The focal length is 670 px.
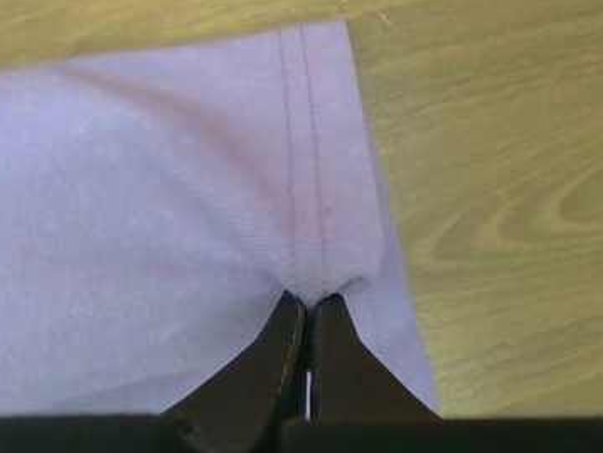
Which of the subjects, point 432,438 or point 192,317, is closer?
point 432,438

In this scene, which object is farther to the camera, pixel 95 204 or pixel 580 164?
pixel 580 164

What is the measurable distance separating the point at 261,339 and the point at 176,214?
88 mm

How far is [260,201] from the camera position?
0.623ft

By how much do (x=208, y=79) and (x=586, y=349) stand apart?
0.493 ft

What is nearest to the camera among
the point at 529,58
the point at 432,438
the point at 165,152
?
the point at 432,438

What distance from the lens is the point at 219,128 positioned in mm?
193

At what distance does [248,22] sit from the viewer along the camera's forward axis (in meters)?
0.200

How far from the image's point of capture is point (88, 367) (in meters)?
0.196

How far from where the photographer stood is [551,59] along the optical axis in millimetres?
211

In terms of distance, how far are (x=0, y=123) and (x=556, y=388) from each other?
0.622ft

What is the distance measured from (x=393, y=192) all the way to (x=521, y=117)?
49 mm

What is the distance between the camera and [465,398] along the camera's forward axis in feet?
0.703

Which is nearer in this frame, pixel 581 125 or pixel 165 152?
pixel 165 152

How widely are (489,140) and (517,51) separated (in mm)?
30

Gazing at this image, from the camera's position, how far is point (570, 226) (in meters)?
0.215

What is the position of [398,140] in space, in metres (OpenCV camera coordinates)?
(0.030, -0.027, 0.207)

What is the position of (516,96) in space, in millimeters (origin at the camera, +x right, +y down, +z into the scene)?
(69, -42, 210)

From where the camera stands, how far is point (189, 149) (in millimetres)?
188

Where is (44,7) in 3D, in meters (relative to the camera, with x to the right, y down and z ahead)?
(-0.074, -0.063, 0.194)

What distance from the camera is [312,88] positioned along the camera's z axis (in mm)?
198

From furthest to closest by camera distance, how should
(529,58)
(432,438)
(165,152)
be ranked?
1. (529,58)
2. (165,152)
3. (432,438)

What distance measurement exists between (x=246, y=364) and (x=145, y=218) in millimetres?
101
